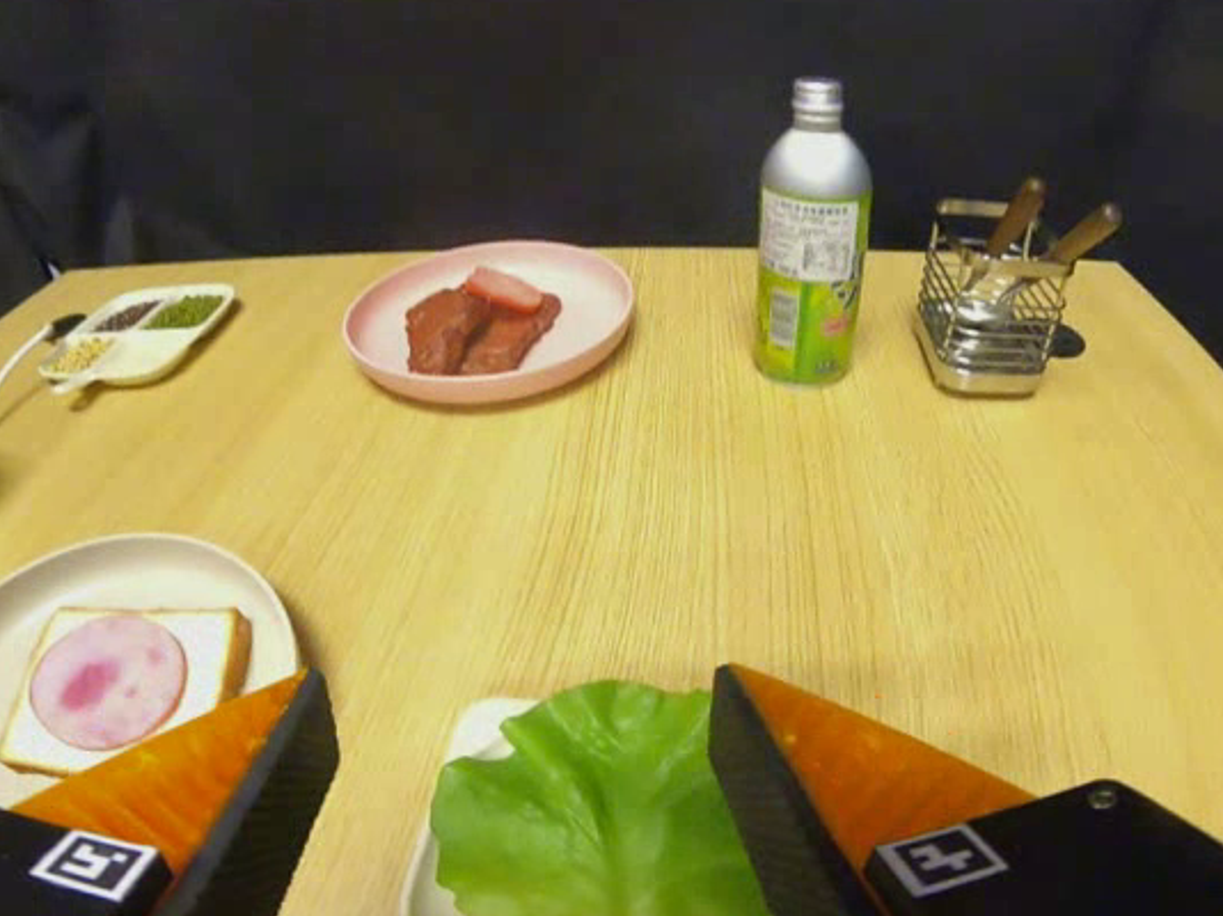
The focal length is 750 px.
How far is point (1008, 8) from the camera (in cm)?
45.9
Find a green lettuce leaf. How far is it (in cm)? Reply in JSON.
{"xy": [605, 857], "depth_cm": 15.9}
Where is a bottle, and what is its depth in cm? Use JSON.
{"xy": [818, 182], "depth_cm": 33.8}
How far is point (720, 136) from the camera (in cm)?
62.7
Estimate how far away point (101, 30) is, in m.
0.785
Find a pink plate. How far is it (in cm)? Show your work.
Location: (555, 266)
Endpoints: (347, 341), (631, 305)
Size in the image = sqrt((631 - 347)**2 + (341 - 305)**2) = 286 px
Actual size ~ 20.2 cm
Depth = focal length * actual size / size in the image = 750 * 20.2 / 286 = 53.0 cm
